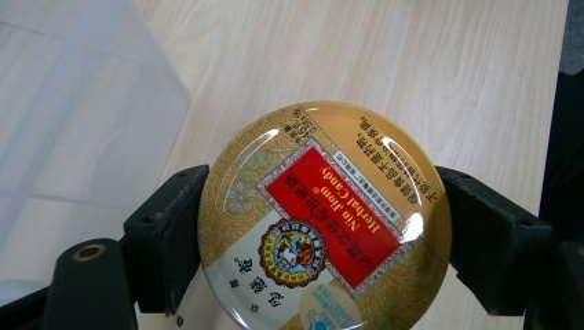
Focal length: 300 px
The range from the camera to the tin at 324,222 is 78 mm.
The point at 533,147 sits 193 mm from the camera.
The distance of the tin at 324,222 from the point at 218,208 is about 28 mm.
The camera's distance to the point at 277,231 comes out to 78 mm.
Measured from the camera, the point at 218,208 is 79 mm away.
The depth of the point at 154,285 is 67 mm.
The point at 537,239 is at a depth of 64 mm.
